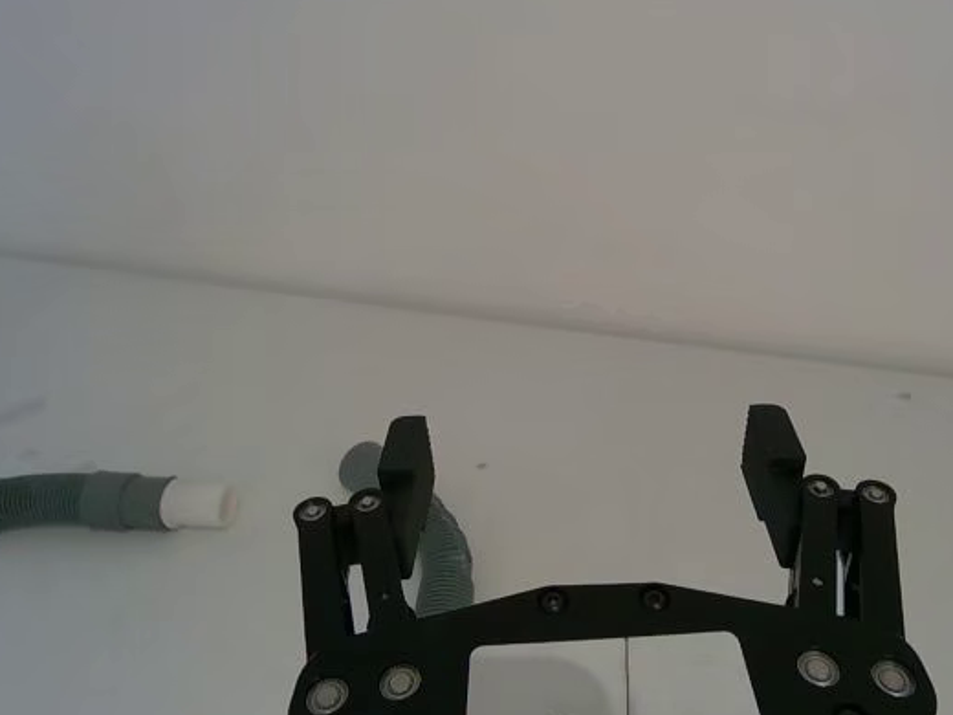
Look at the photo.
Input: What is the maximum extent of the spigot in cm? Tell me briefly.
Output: The longest measurement of the spigot is around 3.5 cm.
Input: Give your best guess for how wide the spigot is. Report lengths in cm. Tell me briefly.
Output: A gripper closing on the spigot needs an opening of about 2.3 cm.
